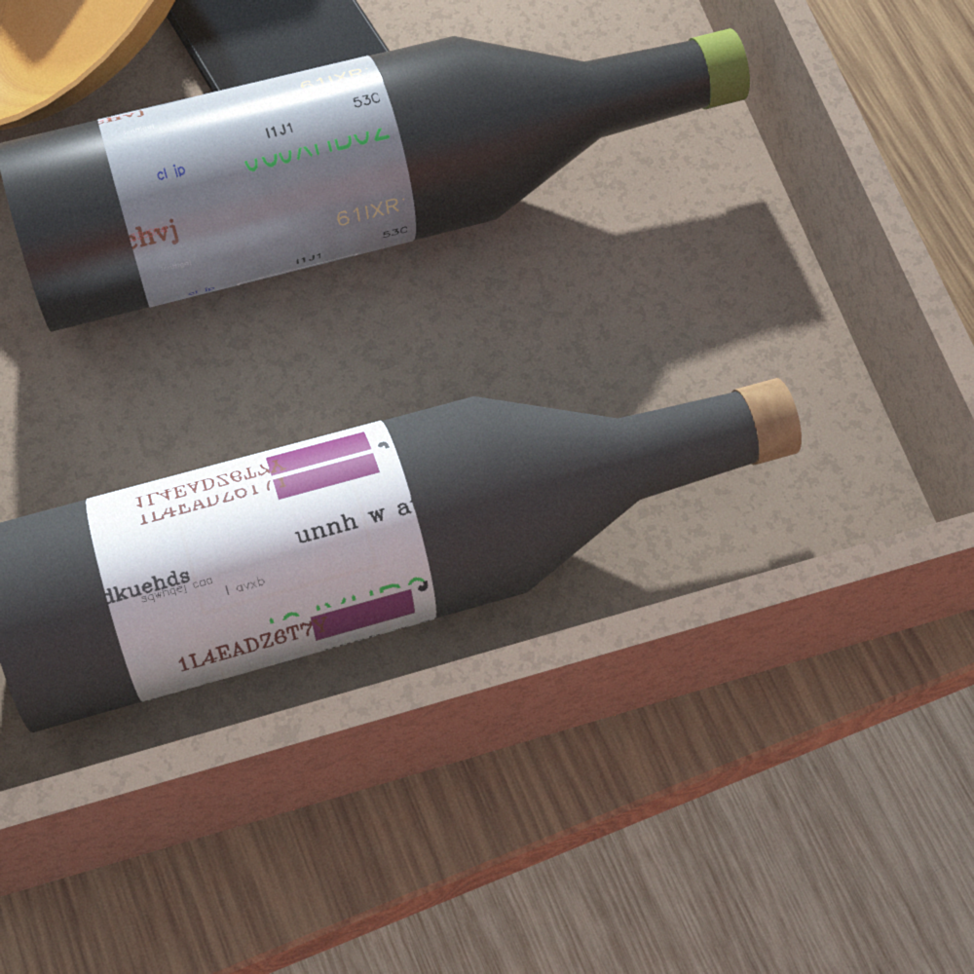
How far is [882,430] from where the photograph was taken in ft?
2.43

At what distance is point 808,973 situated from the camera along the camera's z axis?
1.54m

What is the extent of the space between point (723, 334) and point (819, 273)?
0.171 ft

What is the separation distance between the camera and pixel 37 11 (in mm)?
808

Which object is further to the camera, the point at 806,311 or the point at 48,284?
the point at 806,311

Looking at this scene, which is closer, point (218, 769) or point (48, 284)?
point (218, 769)

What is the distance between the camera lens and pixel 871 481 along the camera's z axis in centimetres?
73.0

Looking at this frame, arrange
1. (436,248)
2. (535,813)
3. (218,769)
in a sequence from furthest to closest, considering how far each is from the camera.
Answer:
(436,248), (535,813), (218,769)

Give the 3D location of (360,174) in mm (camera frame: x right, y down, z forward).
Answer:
(-49, -121, 706)

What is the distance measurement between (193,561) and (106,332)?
0.534ft

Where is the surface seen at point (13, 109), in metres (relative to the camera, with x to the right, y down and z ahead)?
(-0.202, -0.161, 0.777)

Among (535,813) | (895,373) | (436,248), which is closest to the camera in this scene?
(535,813)

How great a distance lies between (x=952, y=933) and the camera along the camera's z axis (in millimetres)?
1557

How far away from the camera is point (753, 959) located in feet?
5.07

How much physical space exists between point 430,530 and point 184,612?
9.0cm

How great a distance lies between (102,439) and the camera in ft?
2.40

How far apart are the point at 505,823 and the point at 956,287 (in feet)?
0.99

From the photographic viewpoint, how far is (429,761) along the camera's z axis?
669 mm

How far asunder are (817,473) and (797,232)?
0.12 m

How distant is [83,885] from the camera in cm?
65.8

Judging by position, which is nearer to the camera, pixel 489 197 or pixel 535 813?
pixel 535 813

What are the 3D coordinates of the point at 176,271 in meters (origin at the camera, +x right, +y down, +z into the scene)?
(-0.120, -0.084, 0.707)

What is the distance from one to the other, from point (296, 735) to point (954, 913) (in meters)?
1.10
